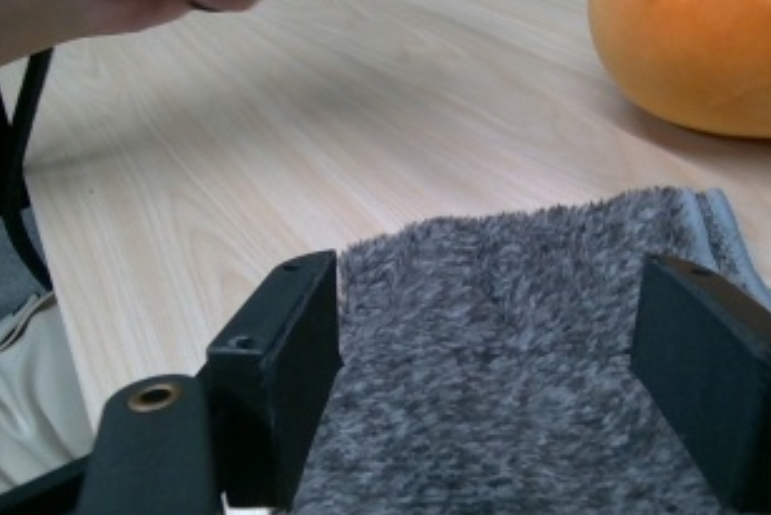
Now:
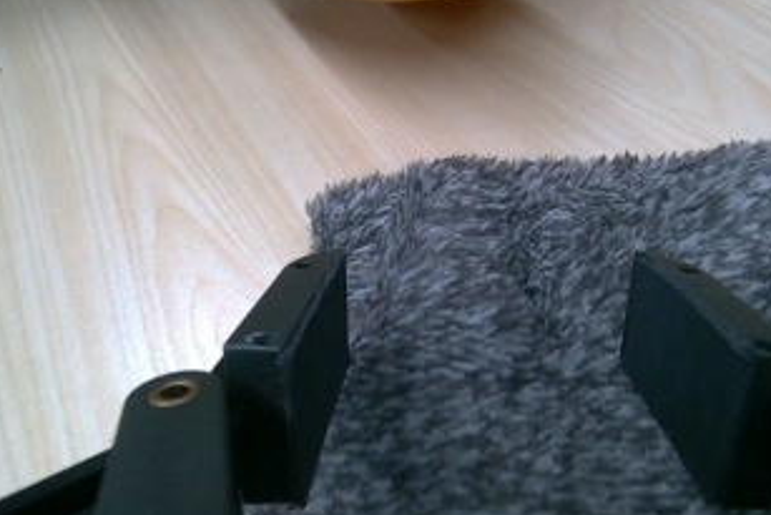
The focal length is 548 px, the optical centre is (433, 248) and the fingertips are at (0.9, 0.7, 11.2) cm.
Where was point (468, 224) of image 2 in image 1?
[449, 258]
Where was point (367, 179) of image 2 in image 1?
[377, 238]
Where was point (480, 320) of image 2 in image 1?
[459, 315]
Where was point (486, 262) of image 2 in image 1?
[462, 280]
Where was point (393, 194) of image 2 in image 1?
[396, 247]
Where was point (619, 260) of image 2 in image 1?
[553, 272]
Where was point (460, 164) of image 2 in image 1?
[442, 221]
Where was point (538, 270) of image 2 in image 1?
[500, 285]
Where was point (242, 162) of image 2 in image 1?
[282, 239]
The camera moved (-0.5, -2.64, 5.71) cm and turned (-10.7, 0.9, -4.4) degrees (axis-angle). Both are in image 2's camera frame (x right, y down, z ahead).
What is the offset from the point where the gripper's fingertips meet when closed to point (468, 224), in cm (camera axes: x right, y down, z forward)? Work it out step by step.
Same point in image 1: (449, 258)
Lens distortion: small
With the camera's turn undone = (449, 258) rotated by (10.7, -0.9, 4.4) degrees = (444, 156)
Parallax in y = 156 - 224 = -68 px
Pixels from centre = 156 - 248 = -92 px
Depth = (focal length * move down - pixels from centre * move ahead) / parallax = (548 * (-2.64) - (-92) * 5.71) / (-68) = (-1446.72 - (-525.32)) / (-68) = -921.4 / (-68) = 13.5 cm
Right of the camera = (x - centre x) * depth / focal length = (468 - 433) * 13.5 / 548 = 0.9 cm
Down from the camera = (y - centre y) * depth / focal length = (224 - 248) * 13.5 / 548 = -0.6 cm
Offset = (right, down, depth) - fingertips = (0.9, -0.6, 13.5) - (0.9, 0.7, 11.2) = (0.0, -1.3, 2.3) cm
Is that point where the fingertips would close? no
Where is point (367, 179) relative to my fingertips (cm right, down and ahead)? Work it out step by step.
Same point in image 1: (377, 238)
Lens distortion: small
With the camera's turn undone = (377, 238) rotated by (10.7, -0.9, 4.4) degrees = (372, 129)
Parallax in y = 129 - 179 = -50 px
Pixels from centre = 129 - 248 = -119 px
Depth = (focal length * move down - pixels from centre * move ahead) / parallax = (548 * (-2.64) - (-119) * 5.71) / (-50) = (-1446.72 - (-679.49)) / (-50) = -767.23 / (-50) = 15.3 cm
Right of the camera = (x - centre x) * depth / focal length = (367 - 433) * 15.3 / 548 = -1.8 cm
Down from the camera = (y - centre y) * depth / focal length = (179 - 248) * 15.3 / 548 = -1.9 cm
Offset = (right, down, depth) - fingertips = (-1.8, -1.9, 15.3) - (0.9, 0.7, 11.2) = (-2.7, -2.6, 4.1) cm
Is that point where the fingertips would close? no
